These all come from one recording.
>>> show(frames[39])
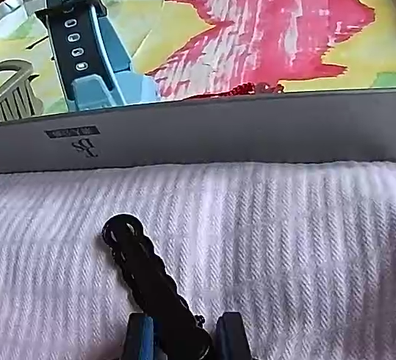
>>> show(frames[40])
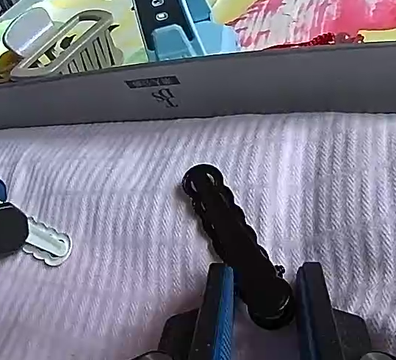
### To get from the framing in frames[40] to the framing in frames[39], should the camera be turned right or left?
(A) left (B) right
B

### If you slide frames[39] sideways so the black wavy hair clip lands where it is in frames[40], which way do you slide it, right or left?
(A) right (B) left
A

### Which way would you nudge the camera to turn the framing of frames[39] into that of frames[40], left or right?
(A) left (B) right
A

